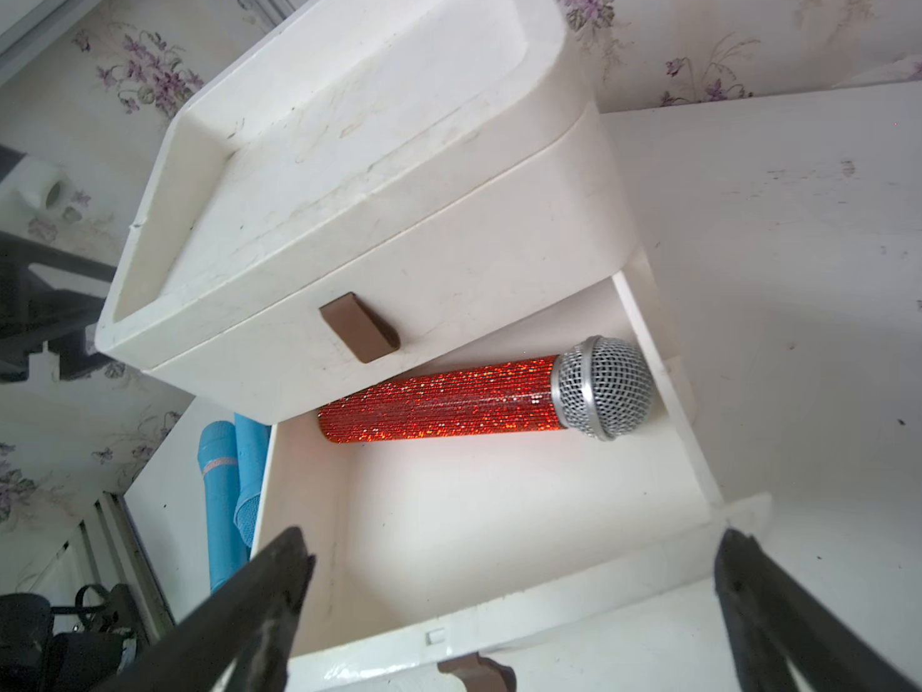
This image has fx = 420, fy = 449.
Prompt: Are the gripper and the microphone at (585, 390) aligned to within 2 centimeters? True or false?
Response: false

Prompt: Project the fingertip-to-microphone at (585, 390) vector onto the approach axis: how long is it?
Response: 10.8 centimeters

